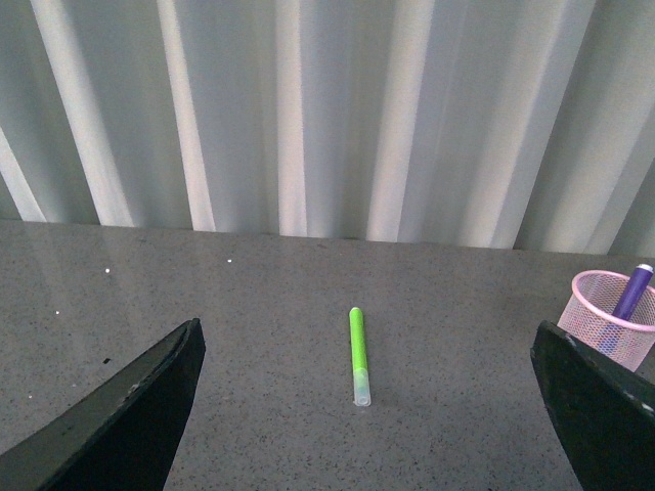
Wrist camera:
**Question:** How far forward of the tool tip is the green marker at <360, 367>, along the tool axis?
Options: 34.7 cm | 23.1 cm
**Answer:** 23.1 cm

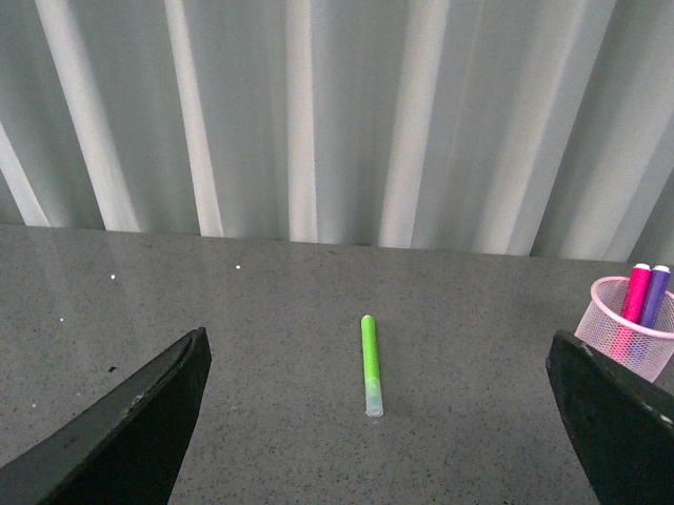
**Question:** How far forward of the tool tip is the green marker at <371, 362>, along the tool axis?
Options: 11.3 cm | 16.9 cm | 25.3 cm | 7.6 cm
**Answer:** 25.3 cm

